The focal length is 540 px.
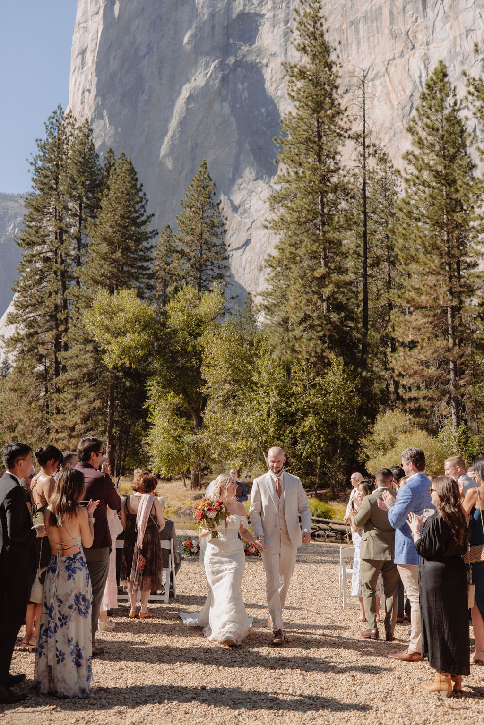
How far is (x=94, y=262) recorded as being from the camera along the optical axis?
1211 inches

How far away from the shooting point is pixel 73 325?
101 ft

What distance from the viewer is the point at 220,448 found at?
2434 cm

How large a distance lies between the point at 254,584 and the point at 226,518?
3.95 m

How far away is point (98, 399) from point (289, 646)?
84.0ft

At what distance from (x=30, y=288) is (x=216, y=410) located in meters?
14.4

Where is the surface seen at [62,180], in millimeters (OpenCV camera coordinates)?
(-10652, -10806, 32219)

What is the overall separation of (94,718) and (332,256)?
23.1 m

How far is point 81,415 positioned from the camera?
2880 centimetres

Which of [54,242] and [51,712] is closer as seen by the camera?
[51,712]

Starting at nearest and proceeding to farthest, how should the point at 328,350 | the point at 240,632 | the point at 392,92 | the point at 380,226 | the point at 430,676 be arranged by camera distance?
the point at 430,676 → the point at 240,632 → the point at 328,350 → the point at 380,226 → the point at 392,92

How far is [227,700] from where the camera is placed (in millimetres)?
4133

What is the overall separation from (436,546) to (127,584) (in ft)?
14.7

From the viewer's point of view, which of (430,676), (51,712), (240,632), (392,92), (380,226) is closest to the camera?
(51,712)

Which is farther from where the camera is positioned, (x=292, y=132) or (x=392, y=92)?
(x=392, y=92)

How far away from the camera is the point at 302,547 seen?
14.2 m

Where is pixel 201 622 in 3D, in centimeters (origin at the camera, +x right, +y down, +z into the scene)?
(-46, 295, 616)

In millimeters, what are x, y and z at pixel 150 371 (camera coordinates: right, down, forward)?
(-5231, 511, 30953)

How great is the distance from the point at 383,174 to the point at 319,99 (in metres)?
10.7

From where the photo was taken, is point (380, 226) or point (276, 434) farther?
point (380, 226)

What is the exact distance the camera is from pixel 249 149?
74.6m

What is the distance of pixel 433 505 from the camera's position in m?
5.11

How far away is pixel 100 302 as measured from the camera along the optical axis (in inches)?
1144
